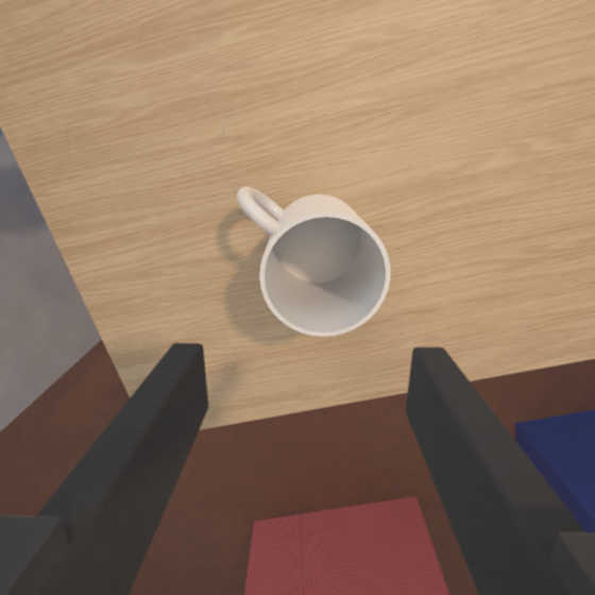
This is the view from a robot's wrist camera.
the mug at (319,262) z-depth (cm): 33.7
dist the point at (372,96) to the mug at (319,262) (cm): 14.4
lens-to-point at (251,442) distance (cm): 138.9
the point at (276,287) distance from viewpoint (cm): 27.4
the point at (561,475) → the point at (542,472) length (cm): 10.3
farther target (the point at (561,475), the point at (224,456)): point at (224,456)
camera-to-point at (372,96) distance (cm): 29.0
